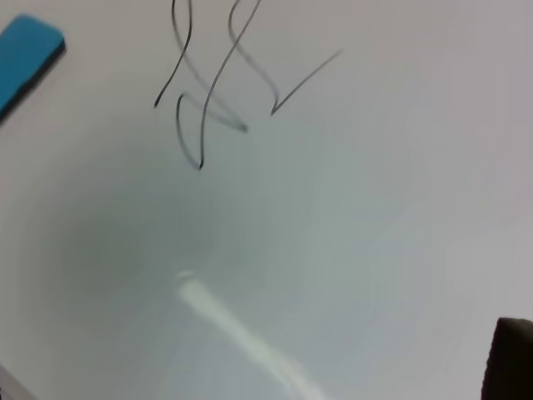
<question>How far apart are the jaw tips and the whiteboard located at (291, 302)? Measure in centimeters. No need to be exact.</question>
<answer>Around 34 centimetres.</answer>
